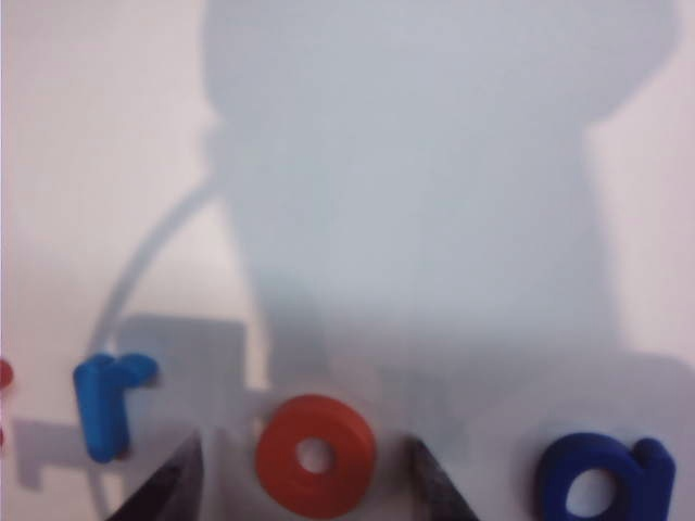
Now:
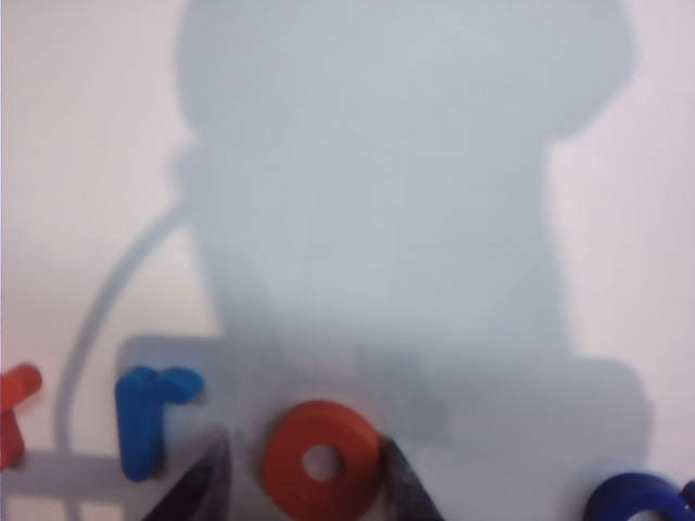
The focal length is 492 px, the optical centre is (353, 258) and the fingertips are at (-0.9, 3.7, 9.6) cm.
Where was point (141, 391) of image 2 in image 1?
[98, 376]
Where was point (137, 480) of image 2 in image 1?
[101, 461]
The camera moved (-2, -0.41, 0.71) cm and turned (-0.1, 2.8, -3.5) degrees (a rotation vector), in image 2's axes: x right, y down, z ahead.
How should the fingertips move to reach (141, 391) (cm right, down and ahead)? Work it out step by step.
Match in image 1: (98, 376)
Lens distortion: small
Corrected for the turn = (98, 376) rotated by (0.1, -2.8, 3.5) degrees = (60, 361)
Parallax in x = 60 - 141 = -81 px
Pixels from centre = 60 - 353 = -293 px
Depth = (focal length · move right - pixels from centre · move ahead) / parallax = (492 · (-2) - (-293) · 0.71) / (-81) = (-984 - (-208.03)) / (-81) = -775.97 / (-81) = 9.6 cm
Right of the camera = (x - centre x) · depth / focal length = (141 - 353) · 9.6 / 492 = -4.1 cm
Down from the camera = (y - centre y) · depth / focal length = (391 - 258) · 9.6 / 492 = 2.6 cm
From the fingertips = (right, down, depth) - fingertips = (-4.1, 2.6, 9.6) - (-0.9, 3.7, 9.6) = (-3.2, -1.1, 0.0) cm
Is that point where the fingertips would close? maybe
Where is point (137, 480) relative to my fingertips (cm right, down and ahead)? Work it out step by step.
Match in image 1: (101, 461)
Lens distortion: small
Corrected for the turn = (101, 461) rotated by (0.1, -2.8, 3.5) degrees = (58, 449)
Parallax in x = 58 - 137 = -79 px
Pixels from centre = 58 - 353 = -295 px
Depth = (focal length · move right - pixels from centre · move ahead) / parallax = (492 · (-2) - (-295) · 0.71) / (-79) = (-984 - (-209.45)) / (-79) = -774.55 / (-79) = 9.8 cm
Right of the camera = (x - centre x) · depth / focal length = (137 - 353) · 9.8 / 492 = -4.3 cm
Down from the camera = (y - centre y) · depth / focal length = (480 - 258) · 9.8 / 492 = 4.4 cm
From the fingertips = (right, down, depth) - fingertips = (-4.3, 4.4, 9.8) - (-0.9, 3.7, 9.6) = (-3.4, 0.7, 0.2) cm
Is that point where the fingertips would close? maybe
